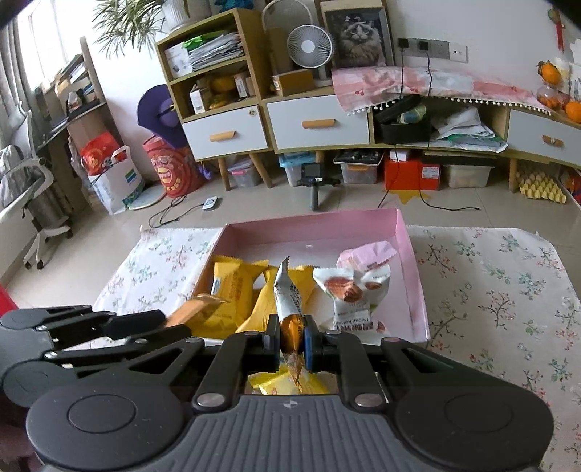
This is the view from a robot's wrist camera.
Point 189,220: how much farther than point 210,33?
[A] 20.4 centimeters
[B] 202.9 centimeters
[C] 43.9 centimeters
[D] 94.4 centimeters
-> [C]
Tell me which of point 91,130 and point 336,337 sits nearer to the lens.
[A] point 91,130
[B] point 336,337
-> [B]
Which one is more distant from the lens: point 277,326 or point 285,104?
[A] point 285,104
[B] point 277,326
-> [A]
